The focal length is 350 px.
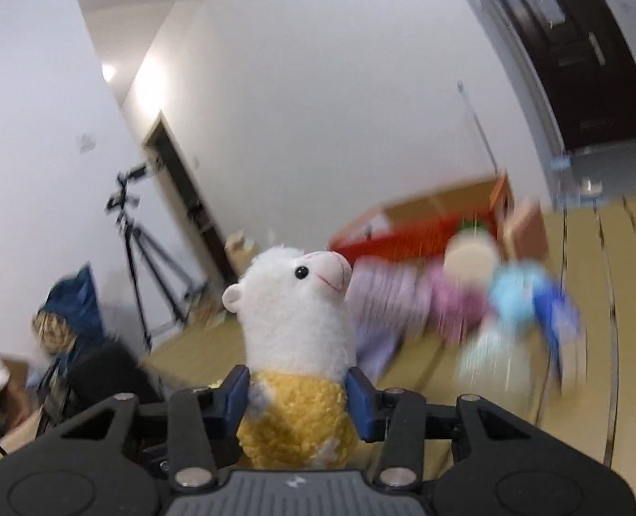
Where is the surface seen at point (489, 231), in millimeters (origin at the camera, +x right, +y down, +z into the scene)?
(254, -45, 473)

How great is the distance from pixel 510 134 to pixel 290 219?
5.729 ft

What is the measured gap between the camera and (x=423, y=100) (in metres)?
1.62

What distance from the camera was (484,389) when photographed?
0.21 m

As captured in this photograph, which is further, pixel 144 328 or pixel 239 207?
pixel 239 207

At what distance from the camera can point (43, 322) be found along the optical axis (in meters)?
1.02

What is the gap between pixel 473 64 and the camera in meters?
1.36

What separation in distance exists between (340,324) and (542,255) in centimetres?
38.3

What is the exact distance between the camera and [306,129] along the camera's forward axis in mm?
2190

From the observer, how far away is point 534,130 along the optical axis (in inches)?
56.24

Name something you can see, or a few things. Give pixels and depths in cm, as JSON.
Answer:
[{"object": "tripod", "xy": [131, 255], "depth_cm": 122.9}, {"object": "blue packet", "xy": [554, 316], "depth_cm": 21.1}]

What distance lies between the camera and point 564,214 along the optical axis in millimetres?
483

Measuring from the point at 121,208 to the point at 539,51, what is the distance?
394.1cm

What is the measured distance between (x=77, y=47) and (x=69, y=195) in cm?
90.5

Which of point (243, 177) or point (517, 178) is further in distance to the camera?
point (243, 177)

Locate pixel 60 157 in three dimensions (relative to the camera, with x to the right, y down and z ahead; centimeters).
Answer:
(-117.9, -50.8, 124.5)

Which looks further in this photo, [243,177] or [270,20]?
[243,177]

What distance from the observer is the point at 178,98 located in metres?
2.91
